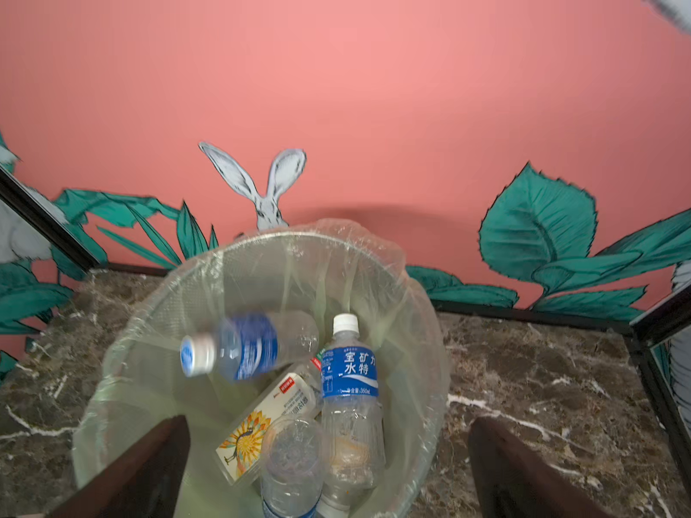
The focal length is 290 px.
which is bigger, the white cap at 198,348 or the bottle at 256,342, in real life?
Answer:
the bottle
To sit in the horizontal centre of the image, should the white cap at 198,348 move right or left?
Answer:
right
